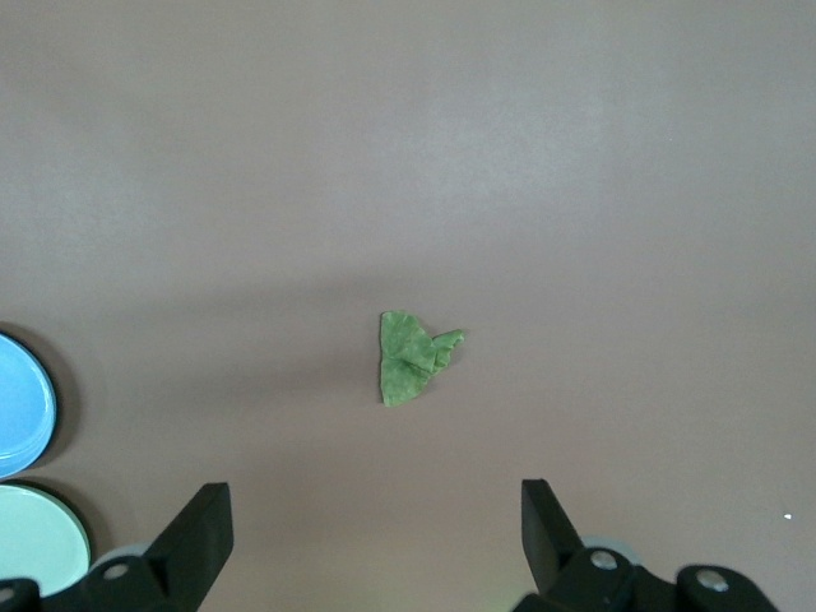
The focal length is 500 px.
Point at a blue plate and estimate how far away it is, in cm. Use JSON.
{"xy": [27, 392], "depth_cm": 59.9}
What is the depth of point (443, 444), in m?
0.632
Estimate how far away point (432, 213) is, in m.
0.577
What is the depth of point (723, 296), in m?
0.596
